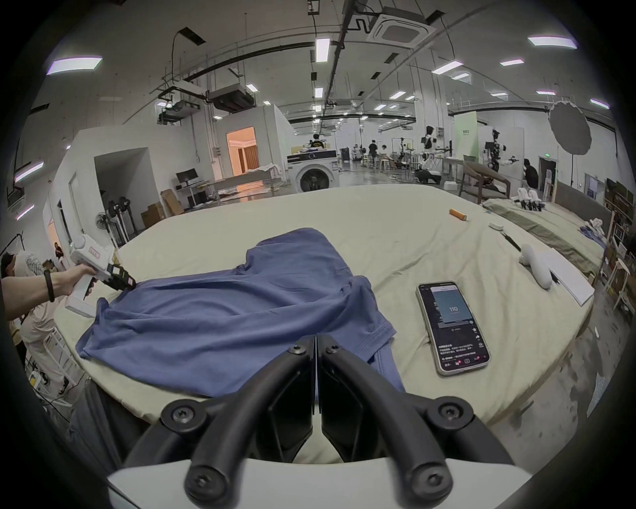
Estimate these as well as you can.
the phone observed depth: 0.19 meters
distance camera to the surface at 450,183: 3.46 meters
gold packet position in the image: no gold packet visible
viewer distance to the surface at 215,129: 5.38 meters
